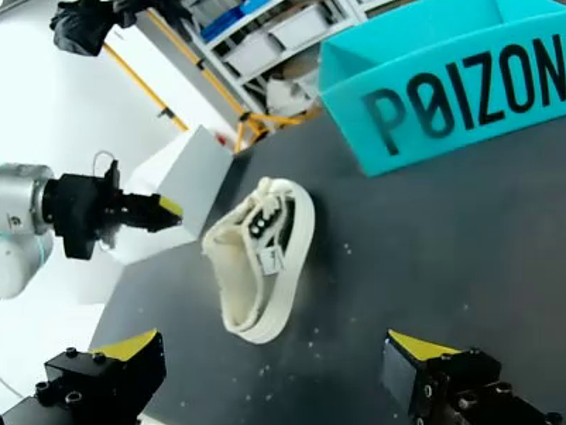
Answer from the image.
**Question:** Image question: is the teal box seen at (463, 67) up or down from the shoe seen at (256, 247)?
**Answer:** Up

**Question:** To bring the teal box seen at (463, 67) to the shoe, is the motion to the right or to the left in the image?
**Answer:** Left

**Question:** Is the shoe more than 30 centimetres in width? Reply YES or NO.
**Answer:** NO

